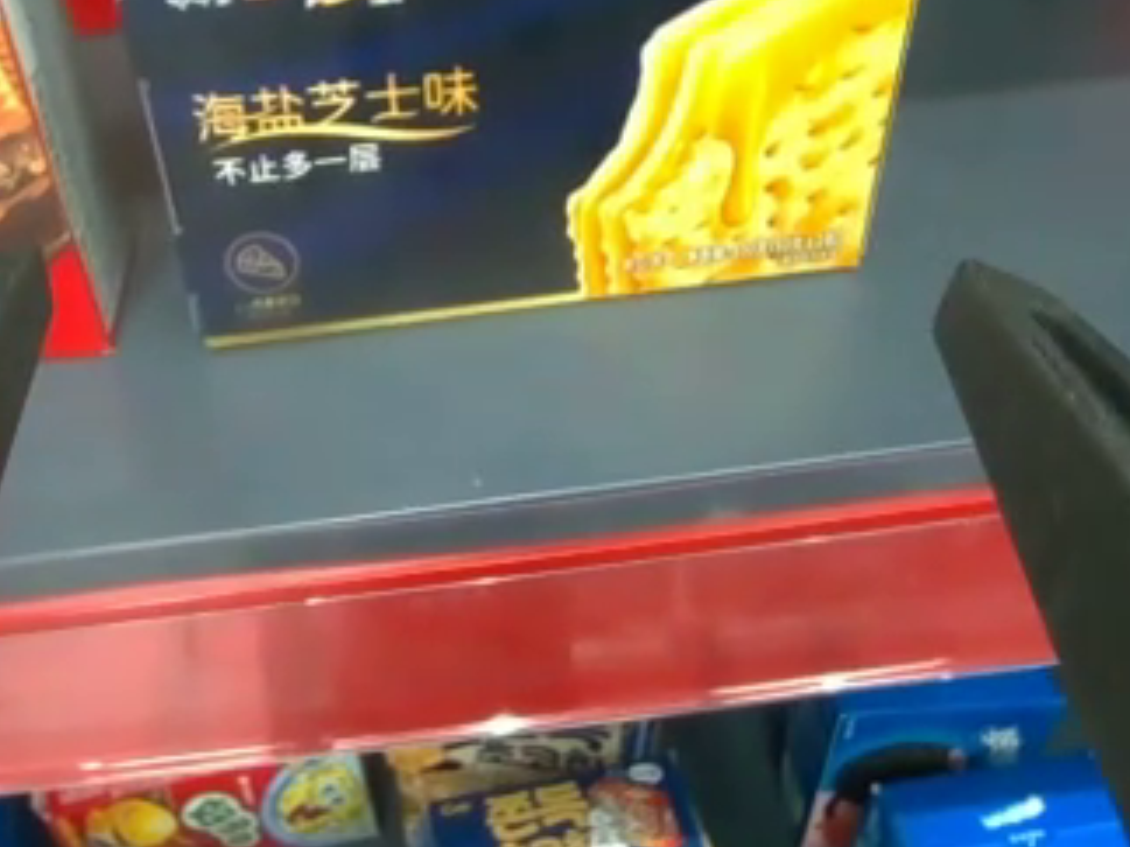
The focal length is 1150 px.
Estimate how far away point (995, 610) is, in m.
0.220
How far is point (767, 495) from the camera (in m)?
0.213
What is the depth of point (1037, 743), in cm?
47.5
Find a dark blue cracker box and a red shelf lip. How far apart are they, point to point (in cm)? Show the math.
Dark blue cracker box: pixel (526, 43), depth ≈ 21.7 cm
Red shelf lip: pixel (683, 589), depth ≈ 21.4 cm
Difference in the image plane ≈ 10.7 cm
Depth difference = 21.7 − 21.4 = 0.3 cm
Distance = √(difference in the image plane² + depth difference²) = √(10.7² + 0.3²) = 10.7 cm
